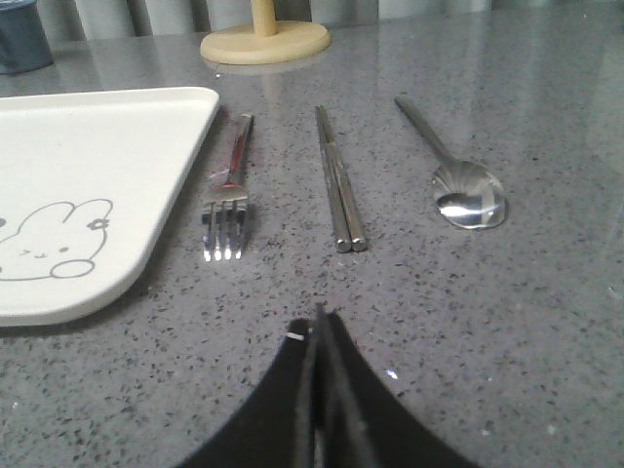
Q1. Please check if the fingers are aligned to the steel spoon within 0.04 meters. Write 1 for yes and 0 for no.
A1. 0

